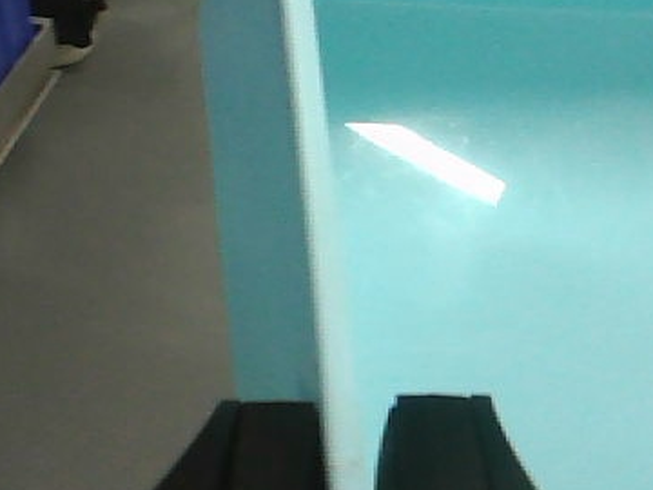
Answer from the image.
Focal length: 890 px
Question: How far is the turquoise tub at (594, 256) from me, looking through this camera? Use cm.
Answer: 22.7

Question: How far is the surface at (305, 307) from me, looking through this camera? Use cm.
Answer: 11.4

Question: How far is the surface at (438, 376) from me, looking through this camera? Use cm.
Answer: 20.5

Question: How far is the surface at (278, 351) from me, looking through this camera? Use cm.
Answer: 13.7

Question: How far is the surface at (614, 129) from me, looking through this camera? Use cm.
Answer: 24.2

Question: How far is the surface at (619, 391) from me, looking through this camera? Use cm.
Answer: 21.4

Question: What's the z-distance of the surface at (510, 456) from the camera? Use cm.
Answer: 9.9

